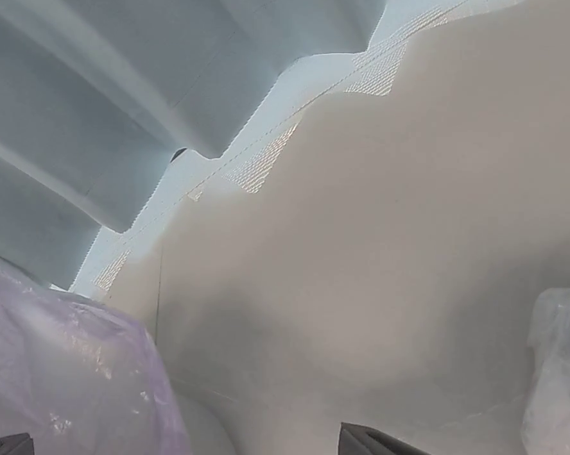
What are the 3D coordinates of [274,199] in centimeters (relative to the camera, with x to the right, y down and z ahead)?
(-1.1, -3.1, 37.5)

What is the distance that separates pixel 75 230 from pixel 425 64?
57.9 centimetres

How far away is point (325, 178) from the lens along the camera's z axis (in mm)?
349

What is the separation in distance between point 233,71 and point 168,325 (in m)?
0.323

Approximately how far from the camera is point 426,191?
0.904ft

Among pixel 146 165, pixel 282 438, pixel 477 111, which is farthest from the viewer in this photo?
pixel 146 165

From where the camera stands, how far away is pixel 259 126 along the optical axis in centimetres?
46.9

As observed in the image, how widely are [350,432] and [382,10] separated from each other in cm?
46.4

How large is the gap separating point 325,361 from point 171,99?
0.319 meters

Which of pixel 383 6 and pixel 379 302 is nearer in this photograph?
pixel 379 302

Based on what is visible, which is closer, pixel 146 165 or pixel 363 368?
pixel 363 368

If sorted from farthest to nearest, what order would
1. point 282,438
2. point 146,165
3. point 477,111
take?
point 146,165 → point 477,111 → point 282,438

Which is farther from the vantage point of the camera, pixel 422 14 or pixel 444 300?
pixel 422 14

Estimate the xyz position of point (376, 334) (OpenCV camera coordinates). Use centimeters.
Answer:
(6.6, 7.2, 22.9)

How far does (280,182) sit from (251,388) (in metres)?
0.226

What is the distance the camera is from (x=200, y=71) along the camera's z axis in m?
0.377

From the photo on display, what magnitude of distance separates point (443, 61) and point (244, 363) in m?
0.372

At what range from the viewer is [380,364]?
0.215 metres

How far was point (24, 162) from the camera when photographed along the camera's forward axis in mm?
347

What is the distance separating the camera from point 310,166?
373 millimetres

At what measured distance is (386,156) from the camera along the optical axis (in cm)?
32.1

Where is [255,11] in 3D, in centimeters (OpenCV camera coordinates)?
(-2.3, -27.0, 38.6)

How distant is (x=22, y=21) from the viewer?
12.01 inches
